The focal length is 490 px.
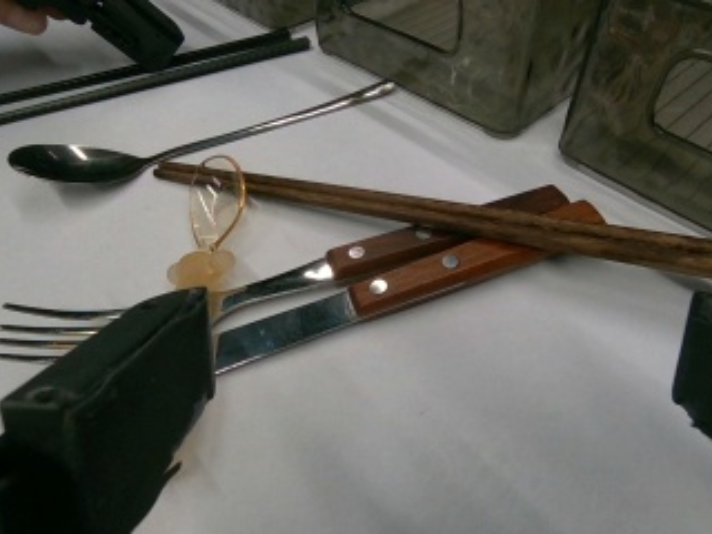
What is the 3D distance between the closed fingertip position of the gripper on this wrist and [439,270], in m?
0.06

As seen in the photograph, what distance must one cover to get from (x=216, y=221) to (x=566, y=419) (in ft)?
0.50

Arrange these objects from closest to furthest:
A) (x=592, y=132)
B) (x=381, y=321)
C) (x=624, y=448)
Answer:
1. (x=624, y=448)
2. (x=381, y=321)
3. (x=592, y=132)

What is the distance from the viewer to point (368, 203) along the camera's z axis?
0.19 metres

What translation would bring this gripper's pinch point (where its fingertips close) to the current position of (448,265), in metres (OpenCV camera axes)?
(0.015, -0.007, 0.055)

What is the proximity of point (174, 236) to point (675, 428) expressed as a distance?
19.1 centimetres

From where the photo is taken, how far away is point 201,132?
0.25 meters

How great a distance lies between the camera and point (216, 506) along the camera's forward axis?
0.441ft

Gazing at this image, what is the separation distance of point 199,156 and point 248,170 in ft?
0.09

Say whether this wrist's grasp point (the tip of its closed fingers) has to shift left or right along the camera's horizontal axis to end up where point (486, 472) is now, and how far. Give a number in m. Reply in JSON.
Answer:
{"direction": "right", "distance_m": 0.018}

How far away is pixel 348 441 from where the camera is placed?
0.464 feet

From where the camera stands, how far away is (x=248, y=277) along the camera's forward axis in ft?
0.61

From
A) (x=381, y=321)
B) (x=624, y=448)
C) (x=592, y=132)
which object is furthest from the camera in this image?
(x=592, y=132)

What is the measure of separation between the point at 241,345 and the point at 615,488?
0.12 m

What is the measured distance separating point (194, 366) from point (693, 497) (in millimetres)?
130

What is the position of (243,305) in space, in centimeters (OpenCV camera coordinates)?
(-4.0, 1.4, 17.7)

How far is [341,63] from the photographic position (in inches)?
11.38

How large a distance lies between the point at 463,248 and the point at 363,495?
0.284ft

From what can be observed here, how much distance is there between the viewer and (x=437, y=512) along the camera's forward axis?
0.13 meters

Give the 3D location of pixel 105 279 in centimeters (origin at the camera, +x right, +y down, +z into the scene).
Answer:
(-9.6, 0.5, 19.3)

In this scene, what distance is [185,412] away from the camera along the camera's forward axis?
7.9 cm

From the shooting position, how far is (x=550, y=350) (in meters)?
0.15

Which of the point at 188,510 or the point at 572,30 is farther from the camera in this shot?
the point at 572,30

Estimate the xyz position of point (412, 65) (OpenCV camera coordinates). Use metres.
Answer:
(0.029, -0.103, 0.245)

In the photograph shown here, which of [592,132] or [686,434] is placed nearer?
[686,434]

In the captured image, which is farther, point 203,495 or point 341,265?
point 341,265

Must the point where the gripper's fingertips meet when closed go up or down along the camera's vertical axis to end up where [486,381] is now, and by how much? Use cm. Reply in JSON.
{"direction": "down", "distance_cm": 2.9}
